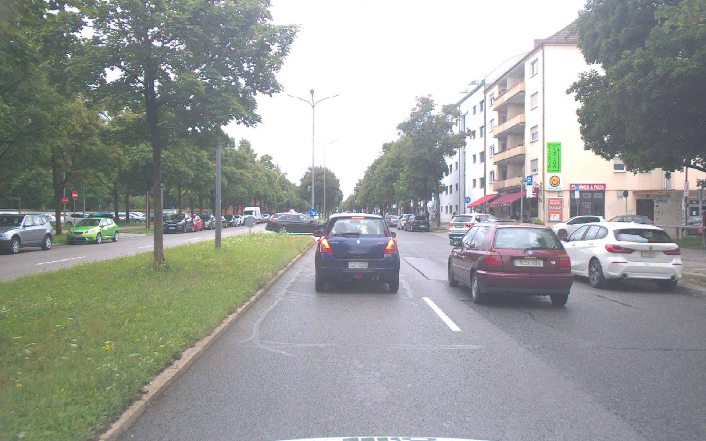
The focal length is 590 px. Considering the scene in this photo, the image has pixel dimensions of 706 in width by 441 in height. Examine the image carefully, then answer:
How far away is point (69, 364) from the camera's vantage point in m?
4.99

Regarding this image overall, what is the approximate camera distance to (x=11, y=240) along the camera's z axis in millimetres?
24432

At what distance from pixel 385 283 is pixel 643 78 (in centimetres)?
1315

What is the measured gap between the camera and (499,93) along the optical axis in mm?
63241

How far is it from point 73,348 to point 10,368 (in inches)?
28.5

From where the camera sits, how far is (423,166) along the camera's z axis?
177 ft

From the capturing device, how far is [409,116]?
54465mm

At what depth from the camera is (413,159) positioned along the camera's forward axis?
53.7 m

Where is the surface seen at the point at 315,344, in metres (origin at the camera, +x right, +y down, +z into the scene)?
(-0.51, 1.43, 6.98)

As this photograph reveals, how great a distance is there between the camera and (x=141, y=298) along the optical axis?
883 cm

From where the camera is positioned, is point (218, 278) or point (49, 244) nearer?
point (218, 278)

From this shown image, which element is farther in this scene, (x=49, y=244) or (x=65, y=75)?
(x=49, y=244)

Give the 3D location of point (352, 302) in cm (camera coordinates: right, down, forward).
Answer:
(-12, 143, 1038)

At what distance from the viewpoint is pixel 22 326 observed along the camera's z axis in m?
6.61

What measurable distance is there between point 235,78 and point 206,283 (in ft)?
13.7

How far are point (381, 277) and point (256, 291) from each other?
242cm

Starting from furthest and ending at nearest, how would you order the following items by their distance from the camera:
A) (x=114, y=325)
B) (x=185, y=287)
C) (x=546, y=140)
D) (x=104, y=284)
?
(x=546, y=140) > (x=104, y=284) > (x=185, y=287) > (x=114, y=325)

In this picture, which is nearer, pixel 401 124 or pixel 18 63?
pixel 18 63

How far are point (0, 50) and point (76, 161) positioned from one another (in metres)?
36.9

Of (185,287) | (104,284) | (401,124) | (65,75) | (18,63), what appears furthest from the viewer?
(401,124)

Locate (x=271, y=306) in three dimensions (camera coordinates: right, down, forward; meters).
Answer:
(-1.44, 1.40, 9.77)

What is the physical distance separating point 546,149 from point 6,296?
45.5 m

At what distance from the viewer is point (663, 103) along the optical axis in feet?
62.6
